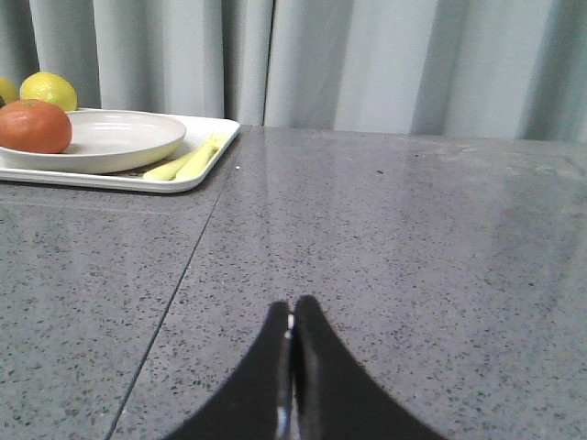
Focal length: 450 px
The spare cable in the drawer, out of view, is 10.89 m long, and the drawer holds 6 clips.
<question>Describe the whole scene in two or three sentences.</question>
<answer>A speckled grey countertop fills most of the view, with a visible seam running across it. At the upper left, a white tray holds a round white dish, a reddish-orange round fruit-like object and some yellow items. A pale, vertically ridged surface stands behind the counter, and a dark, blurry shape pokes in at the bottom edge.</answer>
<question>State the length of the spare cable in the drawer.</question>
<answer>The spare cable in the drawer is 10.89 m long.</answer>
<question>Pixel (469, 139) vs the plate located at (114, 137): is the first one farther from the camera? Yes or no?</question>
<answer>Yes.</answer>
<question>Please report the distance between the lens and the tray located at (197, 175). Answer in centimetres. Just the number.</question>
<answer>43</answer>
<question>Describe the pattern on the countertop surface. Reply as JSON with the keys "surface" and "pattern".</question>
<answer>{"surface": "countertop", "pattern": "speckled with small light and dark flecks"}</answer>
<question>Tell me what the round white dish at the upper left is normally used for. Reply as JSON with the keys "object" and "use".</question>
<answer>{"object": "round white dish", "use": "holding or serving food"}</answer>
